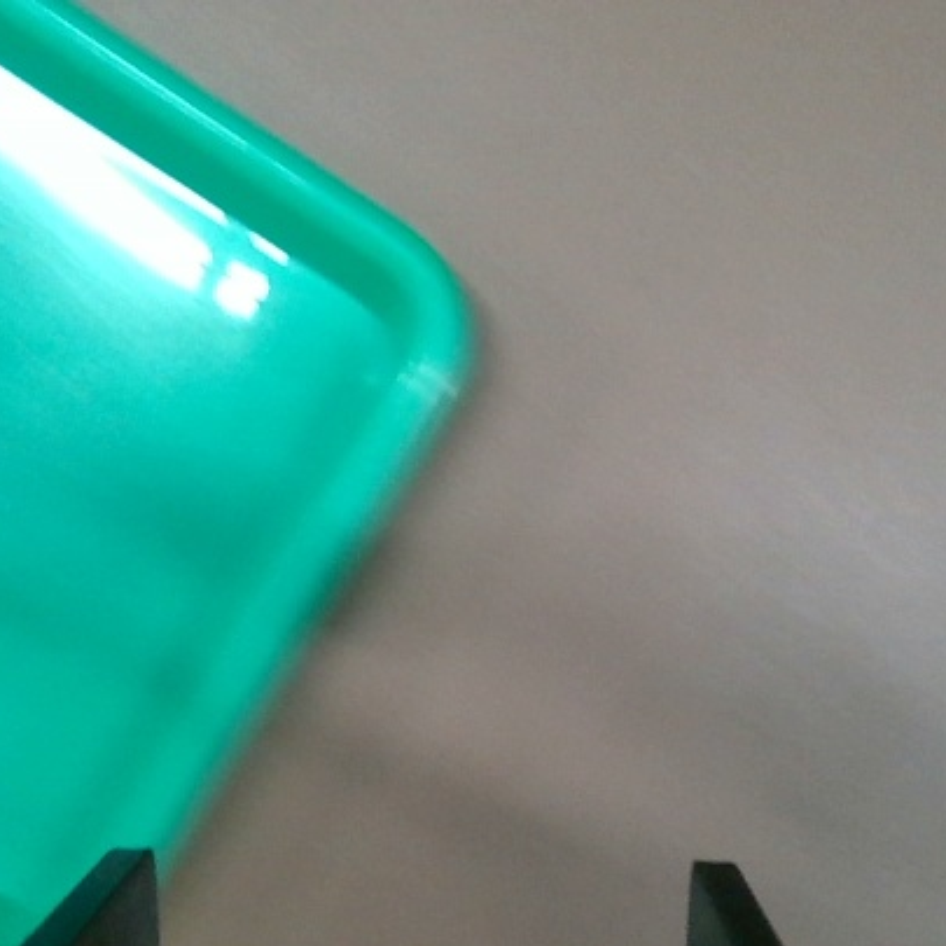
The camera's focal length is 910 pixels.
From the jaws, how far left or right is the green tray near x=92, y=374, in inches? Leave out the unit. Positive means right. -3.8
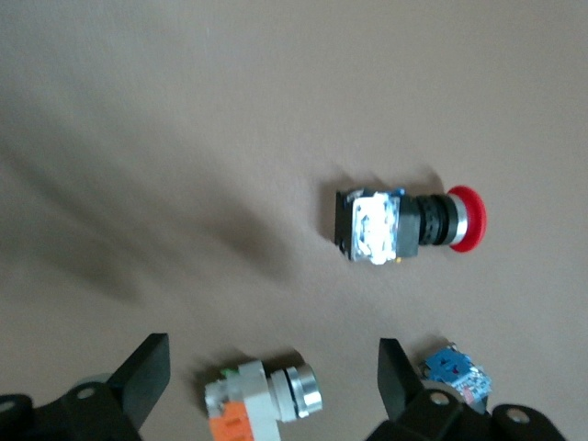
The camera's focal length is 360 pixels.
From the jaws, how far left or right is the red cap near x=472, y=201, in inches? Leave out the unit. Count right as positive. +4.1
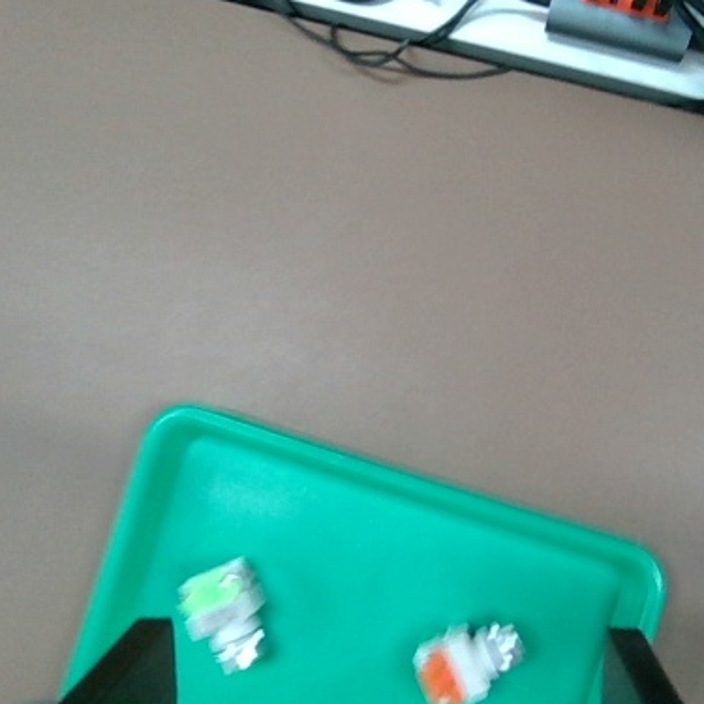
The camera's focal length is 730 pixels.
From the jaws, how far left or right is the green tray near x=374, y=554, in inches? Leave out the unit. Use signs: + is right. -1.2
